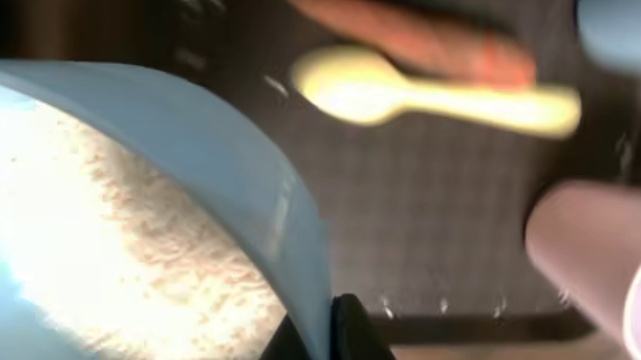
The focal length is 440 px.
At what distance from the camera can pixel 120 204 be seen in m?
0.129

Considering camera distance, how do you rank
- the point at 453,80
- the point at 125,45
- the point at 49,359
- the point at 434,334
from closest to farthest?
the point at 49,359 < the point at 125,45 < the point at 453,80 < the point at 434,334

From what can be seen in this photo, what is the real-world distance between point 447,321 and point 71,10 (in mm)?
257

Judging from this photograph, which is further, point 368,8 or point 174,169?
point 368,8

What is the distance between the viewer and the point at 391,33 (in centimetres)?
20.0

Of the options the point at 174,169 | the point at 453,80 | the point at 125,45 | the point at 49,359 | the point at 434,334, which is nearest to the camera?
the point at 174,169

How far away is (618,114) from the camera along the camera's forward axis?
0.256 metres

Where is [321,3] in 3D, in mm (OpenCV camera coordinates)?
(1, -80, 196)

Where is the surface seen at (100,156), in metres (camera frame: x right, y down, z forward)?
(-0.062, -0.007, 0.123)

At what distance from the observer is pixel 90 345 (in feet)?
0.439

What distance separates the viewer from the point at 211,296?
130mm

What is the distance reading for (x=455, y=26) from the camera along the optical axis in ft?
0.673

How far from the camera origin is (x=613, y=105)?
0.254 m

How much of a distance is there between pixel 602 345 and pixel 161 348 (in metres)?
0.303

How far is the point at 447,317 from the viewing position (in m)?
0.269

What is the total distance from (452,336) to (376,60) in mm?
170

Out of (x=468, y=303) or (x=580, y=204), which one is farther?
(x=468, y=303)

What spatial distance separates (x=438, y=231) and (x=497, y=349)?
99 millimetres

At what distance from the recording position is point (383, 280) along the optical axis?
0.253 metres

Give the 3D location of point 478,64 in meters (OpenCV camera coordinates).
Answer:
(0.074, -0.055, 0.206)

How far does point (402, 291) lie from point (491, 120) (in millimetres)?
109

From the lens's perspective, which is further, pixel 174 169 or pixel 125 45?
pixel 125 45

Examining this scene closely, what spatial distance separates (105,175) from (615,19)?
233mm
